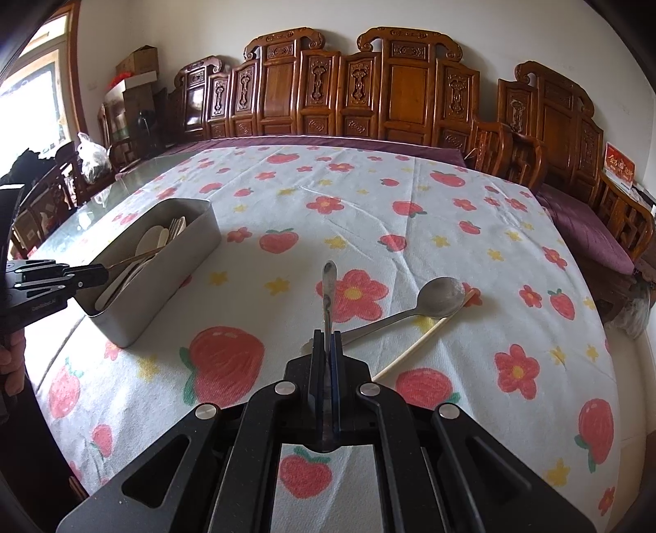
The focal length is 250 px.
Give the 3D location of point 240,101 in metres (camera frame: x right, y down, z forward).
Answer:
(-0.532, -1.084, 1.216)

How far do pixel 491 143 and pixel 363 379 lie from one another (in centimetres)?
89.3

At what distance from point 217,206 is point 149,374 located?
303 millimetres

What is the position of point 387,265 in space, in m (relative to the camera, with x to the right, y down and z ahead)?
(0.067, -0.013, 0.273)

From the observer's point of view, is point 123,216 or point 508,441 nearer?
point 508,441

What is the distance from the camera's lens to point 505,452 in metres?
0.044

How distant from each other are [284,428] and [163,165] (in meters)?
0.937

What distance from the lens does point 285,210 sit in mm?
368

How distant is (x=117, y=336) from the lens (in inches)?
7.23

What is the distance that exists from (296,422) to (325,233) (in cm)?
27.1

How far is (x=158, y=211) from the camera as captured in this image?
31.1 centimetres

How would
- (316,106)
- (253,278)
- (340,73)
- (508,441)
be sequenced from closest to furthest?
(508,441)
(253,278)
(340,73)
(316,106)

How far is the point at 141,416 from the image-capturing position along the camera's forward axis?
0.149 m

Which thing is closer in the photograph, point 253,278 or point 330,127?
point 253,278

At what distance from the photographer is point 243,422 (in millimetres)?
62

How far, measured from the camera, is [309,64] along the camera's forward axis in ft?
3.265

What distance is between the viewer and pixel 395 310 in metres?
0.230

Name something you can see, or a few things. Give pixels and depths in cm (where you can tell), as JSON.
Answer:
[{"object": "tray", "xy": [181, 263], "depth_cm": 25.2}, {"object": "pale chopstick", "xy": [418, 342], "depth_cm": 19.9}, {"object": "slim metal utensil", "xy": [328, 295]}, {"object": "metal spoon", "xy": [441, 292], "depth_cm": 22.3}]
